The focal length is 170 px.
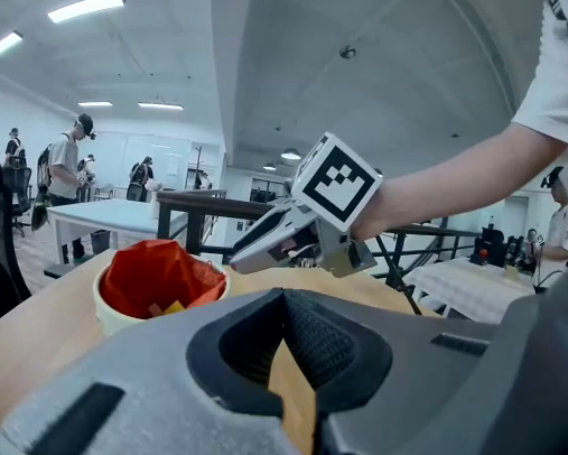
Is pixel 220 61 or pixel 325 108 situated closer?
pixel 220 61

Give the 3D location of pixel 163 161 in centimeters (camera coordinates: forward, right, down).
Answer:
(399.6, -349.9, -180.3)

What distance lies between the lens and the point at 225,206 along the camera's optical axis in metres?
0.732

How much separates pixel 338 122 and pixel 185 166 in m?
4.484

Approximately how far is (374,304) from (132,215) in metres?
1.595

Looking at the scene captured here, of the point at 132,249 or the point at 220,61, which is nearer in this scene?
the point at 132,249

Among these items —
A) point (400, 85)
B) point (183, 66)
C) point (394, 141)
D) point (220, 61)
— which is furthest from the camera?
point (394, 141)

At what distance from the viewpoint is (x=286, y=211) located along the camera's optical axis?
8.67 inches

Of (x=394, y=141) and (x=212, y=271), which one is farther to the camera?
(x=394, y=141)

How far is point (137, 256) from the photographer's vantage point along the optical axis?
0.680 ft

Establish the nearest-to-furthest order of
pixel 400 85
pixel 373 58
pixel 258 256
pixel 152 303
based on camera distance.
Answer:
pixel 258 256, pixel 152 303, pixel 373 58, pixel 400 85

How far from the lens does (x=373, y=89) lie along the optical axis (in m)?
2.353

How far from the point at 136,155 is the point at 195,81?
271.7cm

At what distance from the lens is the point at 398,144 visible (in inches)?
163.95

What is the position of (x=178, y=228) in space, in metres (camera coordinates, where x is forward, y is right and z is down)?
(0.942, -0.645, 0.017)

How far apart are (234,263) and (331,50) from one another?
320.0 centimetres

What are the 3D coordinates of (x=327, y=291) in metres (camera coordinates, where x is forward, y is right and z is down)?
(0.613, 0.162, 0.242)

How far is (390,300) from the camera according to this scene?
1.879ft

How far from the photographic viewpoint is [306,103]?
3.256 meters

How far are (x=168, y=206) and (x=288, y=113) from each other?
4246mm

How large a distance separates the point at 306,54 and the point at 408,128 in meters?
3.192

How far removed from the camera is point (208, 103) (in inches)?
139.87

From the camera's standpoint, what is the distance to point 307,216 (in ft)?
0.542
